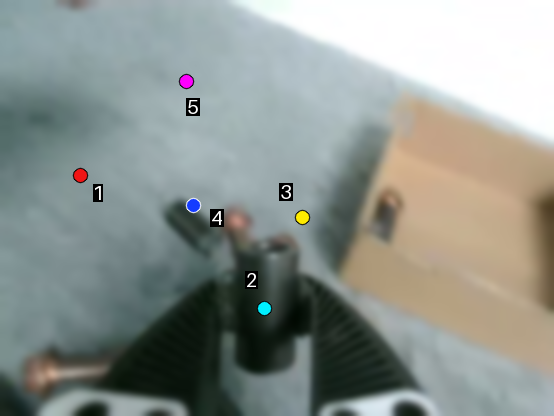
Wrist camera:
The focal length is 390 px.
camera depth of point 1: 0.249 metres
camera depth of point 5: 0.345 metres
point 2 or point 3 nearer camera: Point 2
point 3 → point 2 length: 0.152 metres
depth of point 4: 0.249 metres
